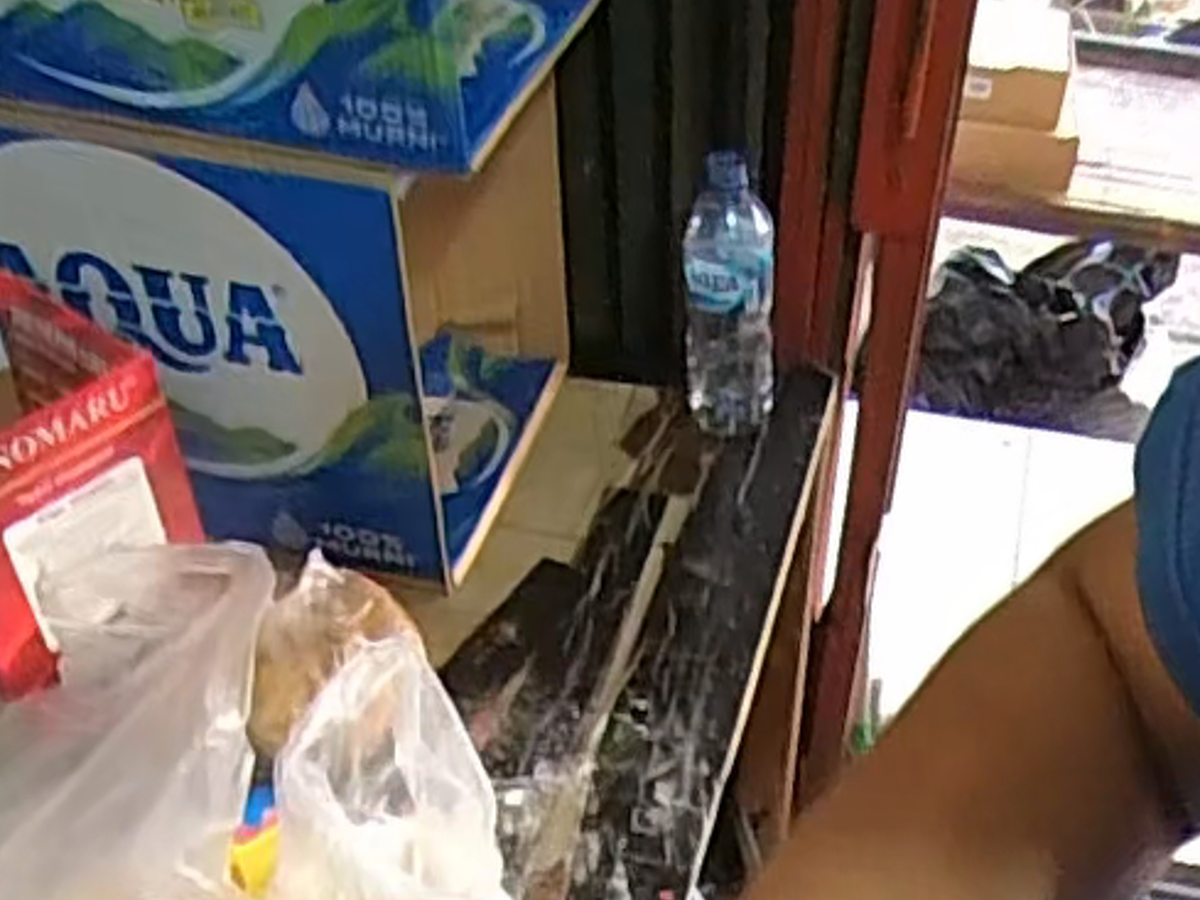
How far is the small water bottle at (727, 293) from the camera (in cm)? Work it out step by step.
Opposite edges: (727, 150), (727, 437)
True size ≈ 21.5 cm
Size in the image = 437 − 150 = 287 px
Focal length ≈ 1380 px
Distance = focal length × true size ÷ size in the image = 1380 × 21.5 ÷ 287 = 103.4 cm
